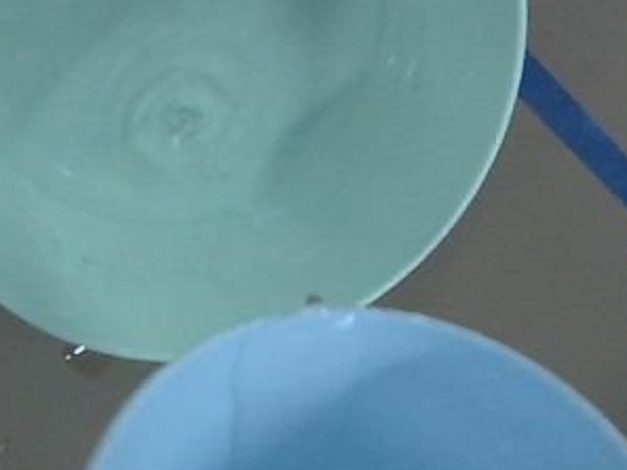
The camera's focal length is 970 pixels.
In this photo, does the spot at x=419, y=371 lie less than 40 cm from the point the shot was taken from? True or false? True.
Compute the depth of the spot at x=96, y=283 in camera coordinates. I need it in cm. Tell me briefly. 20.1 cm, roughly.
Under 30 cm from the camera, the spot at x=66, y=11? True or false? True.
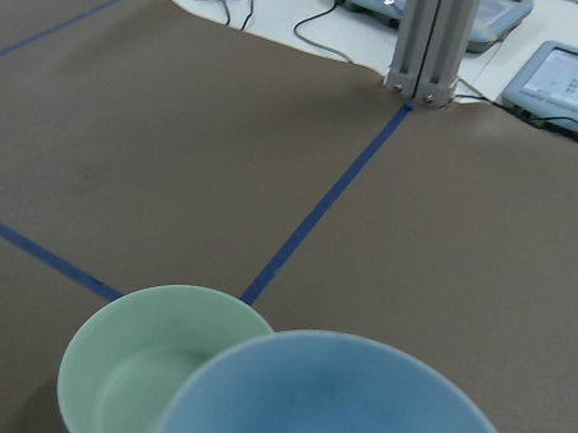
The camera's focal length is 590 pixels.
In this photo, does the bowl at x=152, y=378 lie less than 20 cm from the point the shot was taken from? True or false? False.
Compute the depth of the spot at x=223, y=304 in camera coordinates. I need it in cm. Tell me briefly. 34.9 cm, roughly.
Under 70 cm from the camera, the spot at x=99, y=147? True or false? True.
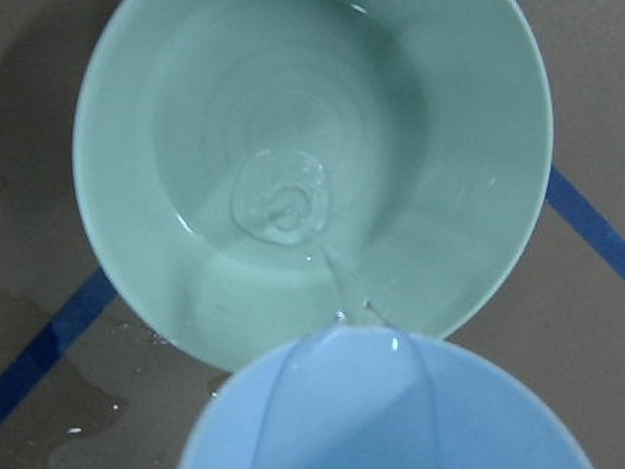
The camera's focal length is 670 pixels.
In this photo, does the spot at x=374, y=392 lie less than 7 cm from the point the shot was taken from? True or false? False.
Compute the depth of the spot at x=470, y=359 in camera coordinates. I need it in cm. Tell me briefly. 14.5 cm, roughly.
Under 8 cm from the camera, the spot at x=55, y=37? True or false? False.
